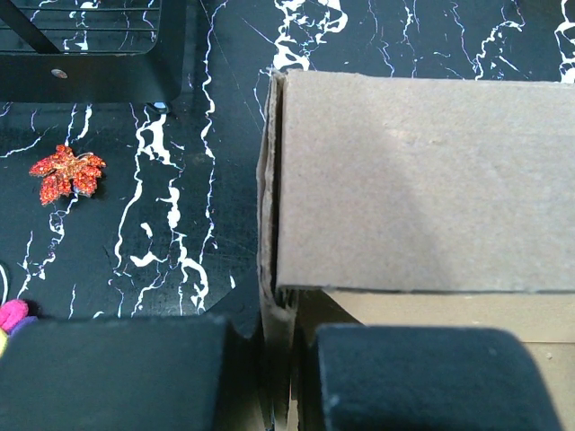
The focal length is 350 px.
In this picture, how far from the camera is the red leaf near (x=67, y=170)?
approximately 0.24 meters
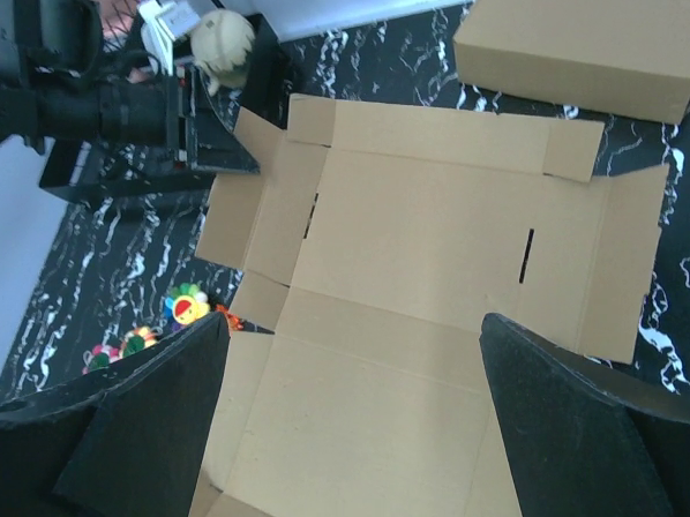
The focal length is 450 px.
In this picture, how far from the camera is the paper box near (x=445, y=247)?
approximately 0.50 meters
